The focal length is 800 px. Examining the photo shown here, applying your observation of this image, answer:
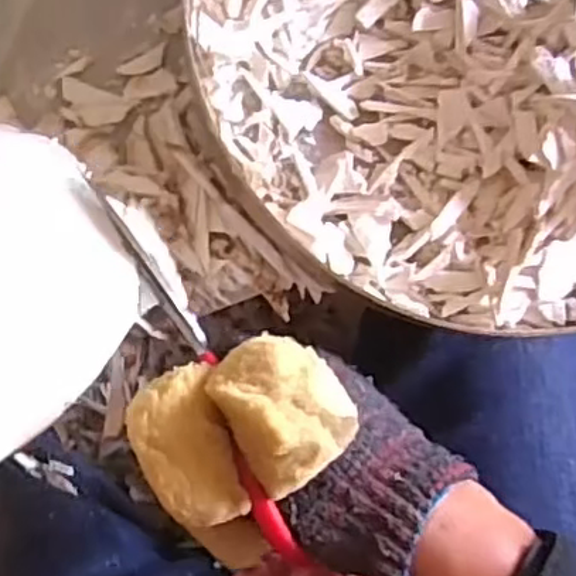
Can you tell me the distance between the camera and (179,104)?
0.40m

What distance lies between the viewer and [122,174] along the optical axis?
0.39 meters

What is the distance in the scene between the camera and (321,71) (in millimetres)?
396

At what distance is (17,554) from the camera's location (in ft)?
1.46

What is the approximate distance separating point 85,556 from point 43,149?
0.23m

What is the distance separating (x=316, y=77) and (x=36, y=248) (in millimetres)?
158

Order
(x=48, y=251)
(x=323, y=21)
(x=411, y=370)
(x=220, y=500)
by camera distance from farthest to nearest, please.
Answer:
(x=411, y=370), (x=323, y=21), (x=48, y=251), (x=220, y=500)

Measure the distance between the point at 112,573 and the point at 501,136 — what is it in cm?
30.7

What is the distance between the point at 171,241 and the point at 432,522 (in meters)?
0.17

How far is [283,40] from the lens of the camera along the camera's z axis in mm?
391

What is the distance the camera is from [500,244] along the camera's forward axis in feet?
1.27

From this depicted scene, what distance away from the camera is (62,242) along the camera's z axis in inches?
13.56

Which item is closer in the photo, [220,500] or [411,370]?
[220,500]

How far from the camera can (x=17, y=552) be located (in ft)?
1.46

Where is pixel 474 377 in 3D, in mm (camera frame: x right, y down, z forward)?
(99, 48, 442)

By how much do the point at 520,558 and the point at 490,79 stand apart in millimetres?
212

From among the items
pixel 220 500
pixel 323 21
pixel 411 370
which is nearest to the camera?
pixel 220 500

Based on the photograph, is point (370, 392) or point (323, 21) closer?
point (370, 392)

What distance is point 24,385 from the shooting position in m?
0.33

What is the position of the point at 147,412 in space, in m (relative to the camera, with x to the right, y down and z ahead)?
(-0.052, 0.046, 0.294)

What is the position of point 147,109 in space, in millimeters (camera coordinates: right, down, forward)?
(-72, -90, 401)
